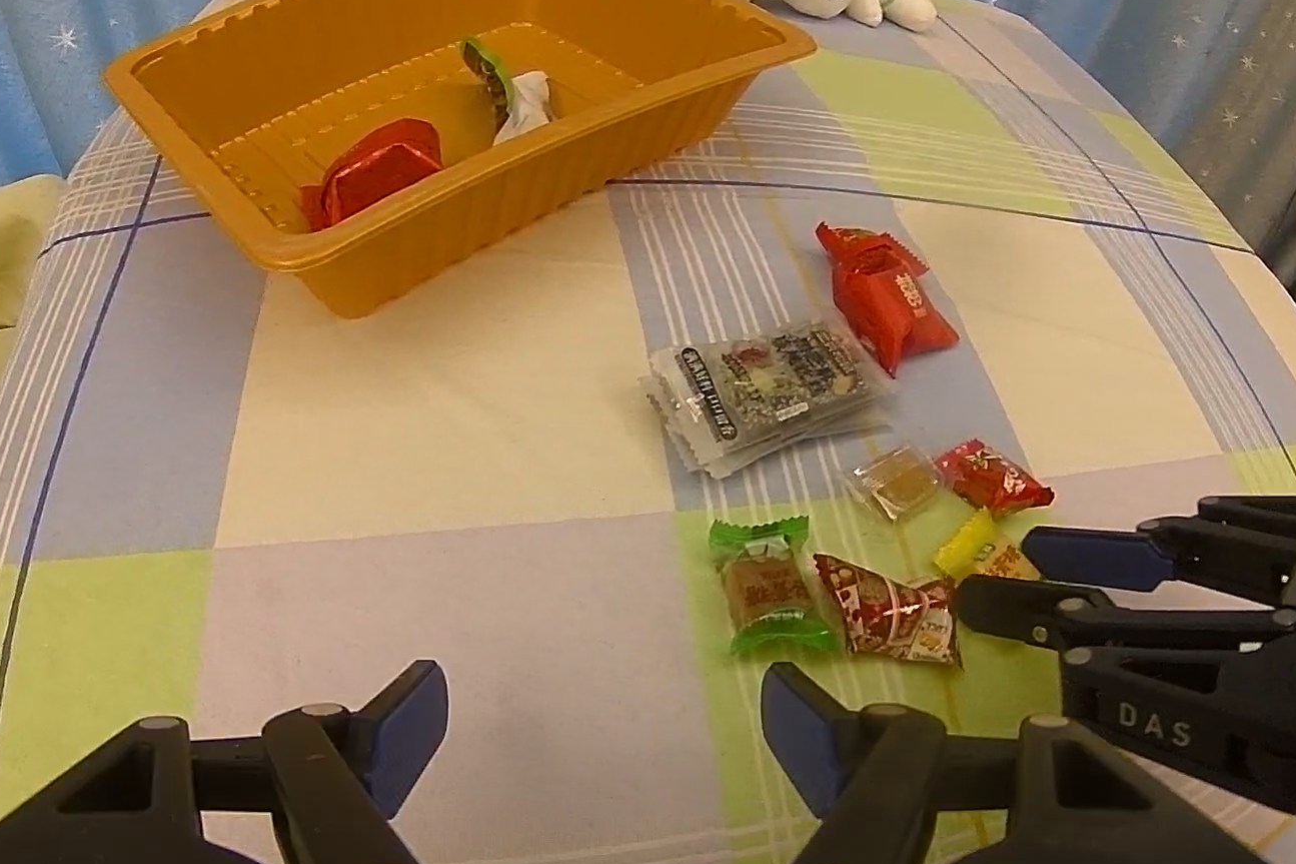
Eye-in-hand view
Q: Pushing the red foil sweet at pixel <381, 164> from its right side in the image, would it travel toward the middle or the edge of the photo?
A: The edge
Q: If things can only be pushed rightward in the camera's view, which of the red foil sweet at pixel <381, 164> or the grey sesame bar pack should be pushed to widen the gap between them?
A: The grey sesame bar pack
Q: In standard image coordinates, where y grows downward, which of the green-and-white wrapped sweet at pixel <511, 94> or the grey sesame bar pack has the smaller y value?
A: The green-and-white wrapped sweet
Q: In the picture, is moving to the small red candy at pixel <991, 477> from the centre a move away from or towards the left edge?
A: Away from
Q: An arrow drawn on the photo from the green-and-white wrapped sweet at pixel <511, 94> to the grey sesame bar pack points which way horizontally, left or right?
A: Right
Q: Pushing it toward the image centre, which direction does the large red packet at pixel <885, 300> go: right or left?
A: Left
